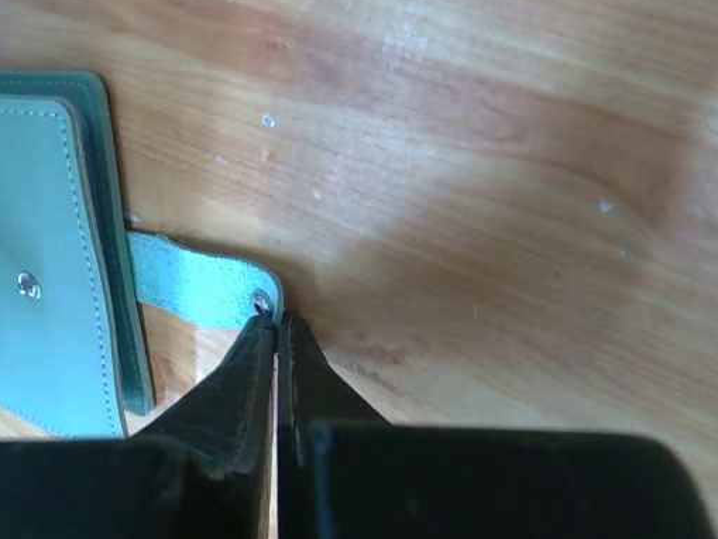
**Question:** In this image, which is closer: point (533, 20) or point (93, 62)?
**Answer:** point (533, 20)

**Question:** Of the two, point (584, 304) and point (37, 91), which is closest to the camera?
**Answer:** point (584, 304)

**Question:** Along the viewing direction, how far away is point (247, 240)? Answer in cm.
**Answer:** 14.6 cm

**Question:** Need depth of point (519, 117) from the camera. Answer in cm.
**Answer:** 11.2 cm

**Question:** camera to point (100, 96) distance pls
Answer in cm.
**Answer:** 14.0 cm

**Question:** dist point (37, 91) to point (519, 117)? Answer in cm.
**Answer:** 11.7 cm

